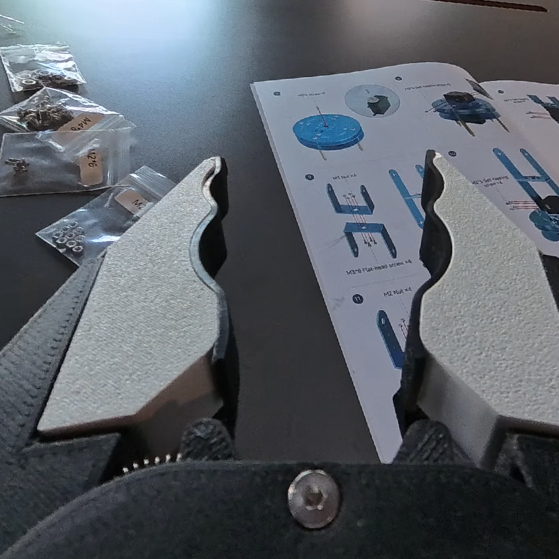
Looking at the open instruction booklet seen at 399,142 and the dark table seen at 202,36, the one further back is the dark table.
How much farther pixel 221,37 is than pixel 249,292 from the camera: 13.6 cm.
The distance from the open instruction booklet seen at 399,142 to the dark table seen at 202,36 is 19.2 cm.
In camera coordinates, pixel 52,281 has a depth of 19.7 cm.
